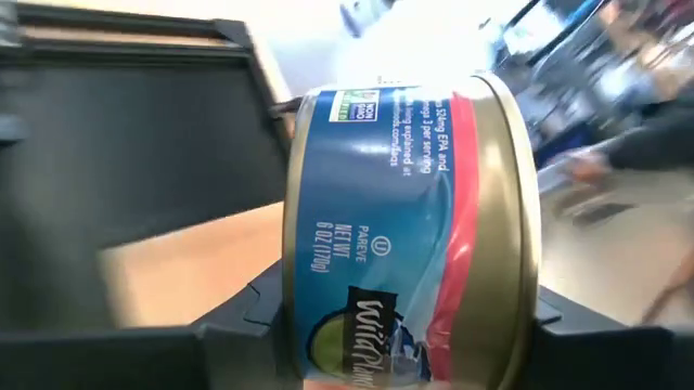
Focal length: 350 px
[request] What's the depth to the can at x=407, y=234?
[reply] 6.4 cm
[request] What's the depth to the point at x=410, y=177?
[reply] 6.6 cm
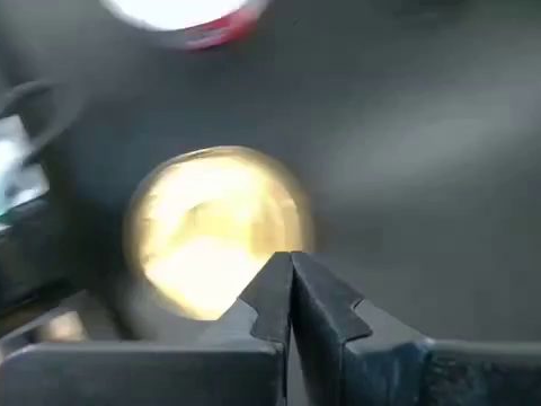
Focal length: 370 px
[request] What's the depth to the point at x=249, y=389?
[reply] 3.4 cm
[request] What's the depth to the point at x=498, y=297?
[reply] 20.5 cm
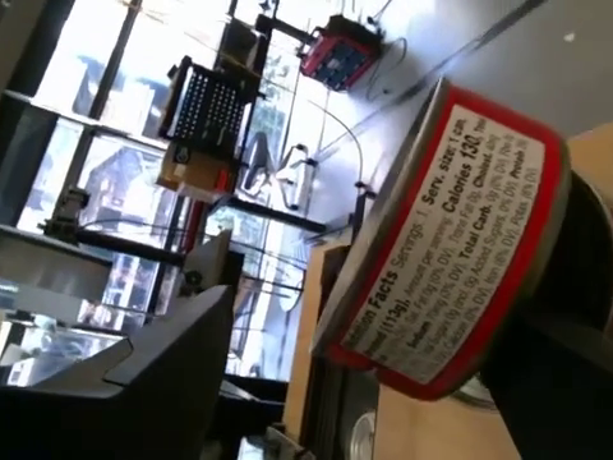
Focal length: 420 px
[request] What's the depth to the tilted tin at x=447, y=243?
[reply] 7.8 cm
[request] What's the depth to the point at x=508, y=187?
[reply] 7.9 cm
